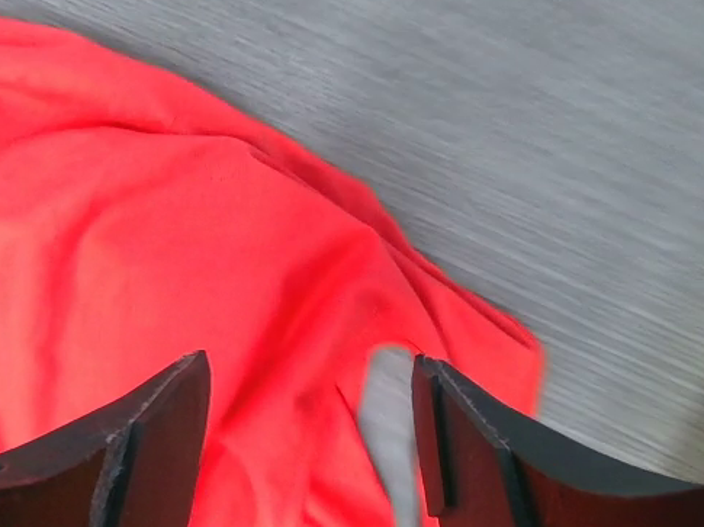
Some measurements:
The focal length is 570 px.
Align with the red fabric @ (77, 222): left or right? Left.
